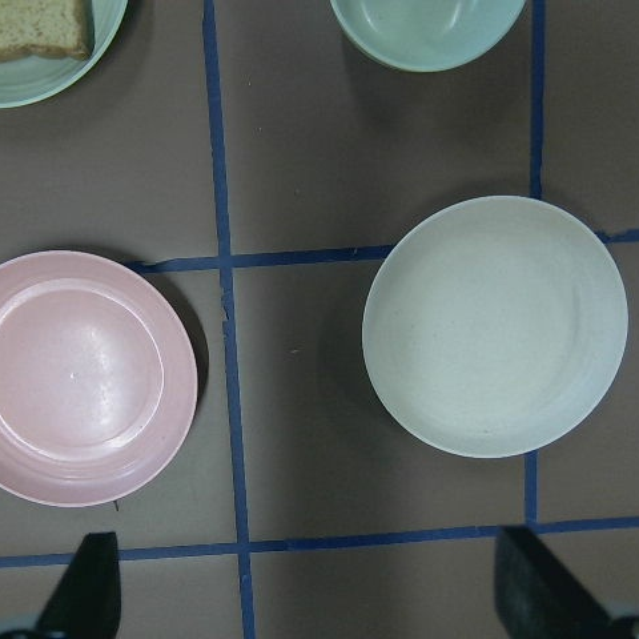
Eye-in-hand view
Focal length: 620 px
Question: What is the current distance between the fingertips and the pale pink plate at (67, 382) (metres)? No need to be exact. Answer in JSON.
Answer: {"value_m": 0.38}

